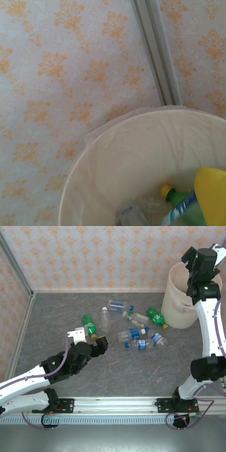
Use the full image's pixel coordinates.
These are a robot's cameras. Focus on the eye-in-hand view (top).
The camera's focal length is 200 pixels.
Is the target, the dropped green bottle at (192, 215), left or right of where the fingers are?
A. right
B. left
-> A.
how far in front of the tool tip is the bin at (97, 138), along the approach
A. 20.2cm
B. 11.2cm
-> A.
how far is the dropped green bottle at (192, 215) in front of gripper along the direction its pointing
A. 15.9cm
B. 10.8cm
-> A.
